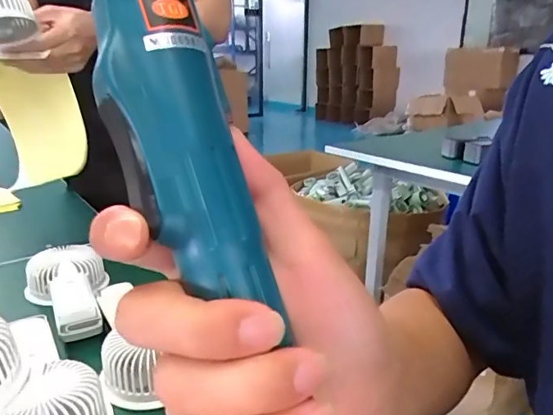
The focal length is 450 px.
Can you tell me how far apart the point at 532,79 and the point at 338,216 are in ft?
4.554

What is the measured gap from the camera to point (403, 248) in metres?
1.666

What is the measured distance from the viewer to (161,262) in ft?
0.510

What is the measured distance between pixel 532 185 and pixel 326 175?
72.45 inches

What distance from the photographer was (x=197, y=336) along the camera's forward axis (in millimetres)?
133

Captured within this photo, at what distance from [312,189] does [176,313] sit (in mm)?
1893

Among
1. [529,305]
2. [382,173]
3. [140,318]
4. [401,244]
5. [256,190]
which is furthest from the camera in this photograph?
[401,244]

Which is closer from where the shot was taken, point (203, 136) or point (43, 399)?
point (203, 136)

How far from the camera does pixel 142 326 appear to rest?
0.142 m

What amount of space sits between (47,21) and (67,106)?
13.5 centimetres

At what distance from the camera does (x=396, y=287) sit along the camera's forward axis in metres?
1.321

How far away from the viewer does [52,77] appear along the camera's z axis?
2.191 feet

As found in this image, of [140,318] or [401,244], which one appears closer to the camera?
[140,318]

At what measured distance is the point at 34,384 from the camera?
0.327 m

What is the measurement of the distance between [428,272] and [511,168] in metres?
0.113

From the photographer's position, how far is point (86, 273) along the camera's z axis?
1.695ft

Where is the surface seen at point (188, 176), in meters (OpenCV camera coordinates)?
(-0.030, -0.010, 0.155)

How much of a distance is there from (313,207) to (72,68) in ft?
3.710

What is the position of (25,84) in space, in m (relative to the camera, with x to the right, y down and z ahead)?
(-0.368, -0.181, 0.671)

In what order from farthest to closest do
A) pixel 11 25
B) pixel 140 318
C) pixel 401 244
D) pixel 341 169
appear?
pixel 341 169 → pixel 401 244 → pixel 11 25 → pixel 140 318

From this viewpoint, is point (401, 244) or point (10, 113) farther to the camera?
point (401, 244)

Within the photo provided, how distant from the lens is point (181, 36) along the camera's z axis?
0.160m

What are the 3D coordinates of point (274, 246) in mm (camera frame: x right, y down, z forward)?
(-1, 15, 175)
